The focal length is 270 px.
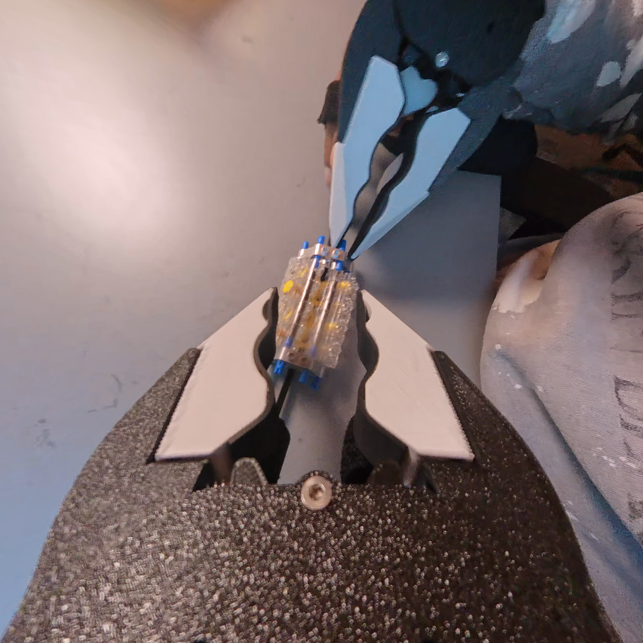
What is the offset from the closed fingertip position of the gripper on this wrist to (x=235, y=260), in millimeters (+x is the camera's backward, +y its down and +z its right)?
(-45, -30, -63)

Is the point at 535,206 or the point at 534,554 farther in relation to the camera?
the point at 535,206

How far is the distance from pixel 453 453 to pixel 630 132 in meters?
0.39

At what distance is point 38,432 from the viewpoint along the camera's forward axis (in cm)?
14.8

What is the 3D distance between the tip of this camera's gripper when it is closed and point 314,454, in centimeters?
10.3

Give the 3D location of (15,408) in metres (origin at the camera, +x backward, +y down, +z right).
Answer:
(-0.149, 0.048, -0.169)

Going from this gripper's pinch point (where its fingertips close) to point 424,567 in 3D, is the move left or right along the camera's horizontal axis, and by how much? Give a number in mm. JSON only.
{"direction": "right", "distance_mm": 16}

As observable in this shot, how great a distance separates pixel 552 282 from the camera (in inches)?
7.81

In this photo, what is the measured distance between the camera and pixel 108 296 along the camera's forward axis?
0.570 feet

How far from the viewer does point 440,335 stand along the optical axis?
21.7cm

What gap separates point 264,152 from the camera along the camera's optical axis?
0.744 feet

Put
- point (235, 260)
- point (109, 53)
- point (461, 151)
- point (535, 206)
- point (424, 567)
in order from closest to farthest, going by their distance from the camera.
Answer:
point (424, 567), point (461, 151), point (235, 260), point (109, 53), point (535, 206)

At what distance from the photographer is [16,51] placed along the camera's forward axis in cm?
20.2

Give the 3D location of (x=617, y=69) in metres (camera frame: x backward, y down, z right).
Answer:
(-0.214, -0.200, 0.235)

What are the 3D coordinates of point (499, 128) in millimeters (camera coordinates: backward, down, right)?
(-266, -191, 176)

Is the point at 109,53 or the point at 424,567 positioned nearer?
the point at 424,567

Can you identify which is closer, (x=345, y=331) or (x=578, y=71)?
(x=345, y=331)

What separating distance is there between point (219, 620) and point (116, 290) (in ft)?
0.63

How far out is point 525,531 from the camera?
50 millimetres

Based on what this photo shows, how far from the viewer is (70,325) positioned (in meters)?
0.17

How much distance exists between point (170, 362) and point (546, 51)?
0.35 metres

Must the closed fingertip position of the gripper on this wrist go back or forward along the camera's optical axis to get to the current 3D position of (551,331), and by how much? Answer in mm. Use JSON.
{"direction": "forward", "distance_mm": 22}

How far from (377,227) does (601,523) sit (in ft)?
0.69

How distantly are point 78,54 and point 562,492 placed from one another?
0.46 meters

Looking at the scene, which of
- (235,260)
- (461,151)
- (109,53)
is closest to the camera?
(461,151)

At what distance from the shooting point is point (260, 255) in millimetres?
203
